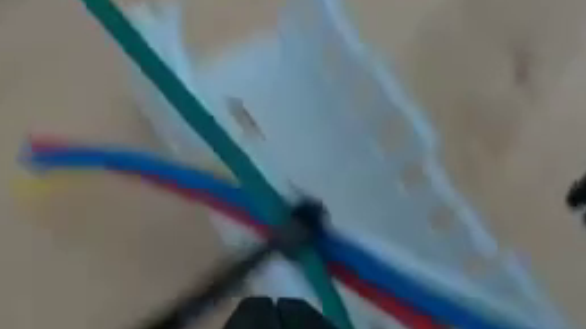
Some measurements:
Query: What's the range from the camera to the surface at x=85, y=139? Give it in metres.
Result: Approx. 0.210 m.
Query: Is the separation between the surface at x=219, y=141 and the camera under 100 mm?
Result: Nope.
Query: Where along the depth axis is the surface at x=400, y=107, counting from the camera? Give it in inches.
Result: Approx. 9.1 in.
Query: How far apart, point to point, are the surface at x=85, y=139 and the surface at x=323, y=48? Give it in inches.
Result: Approx. 3.1 in.
